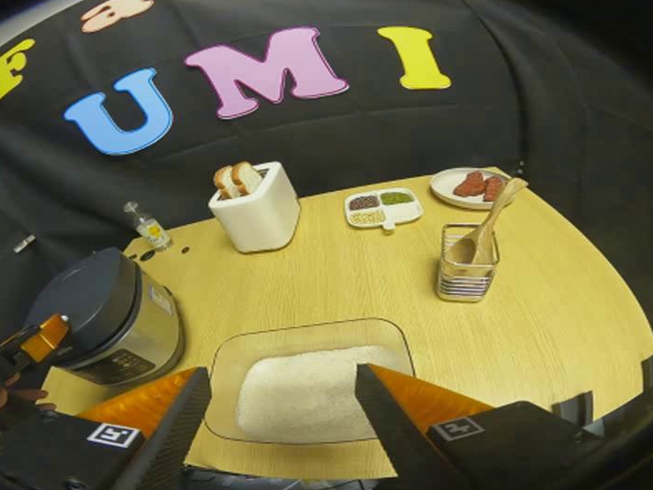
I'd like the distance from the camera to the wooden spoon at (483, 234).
326 mm from the camera.
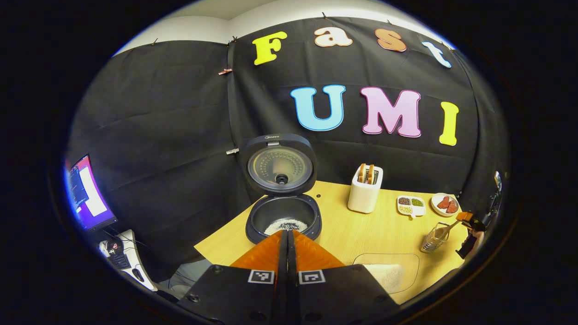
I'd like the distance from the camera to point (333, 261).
83 mm from the camera.
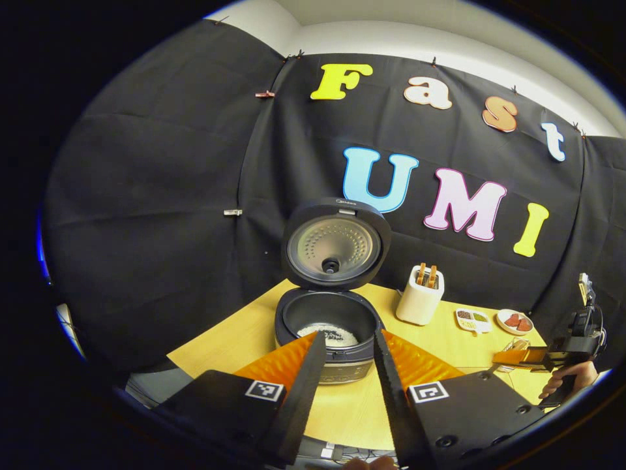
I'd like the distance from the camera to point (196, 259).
836 mm from the camera.
